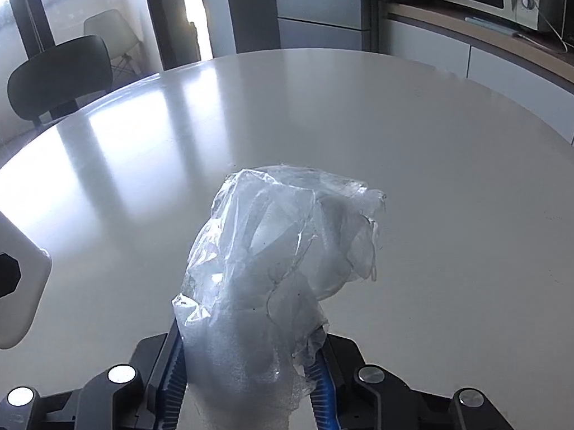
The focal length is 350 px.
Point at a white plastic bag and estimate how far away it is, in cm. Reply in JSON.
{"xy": [287, 236], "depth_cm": 9.1}
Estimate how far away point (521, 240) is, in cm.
19.8
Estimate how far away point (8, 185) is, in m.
0.36
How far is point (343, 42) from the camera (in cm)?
113.1
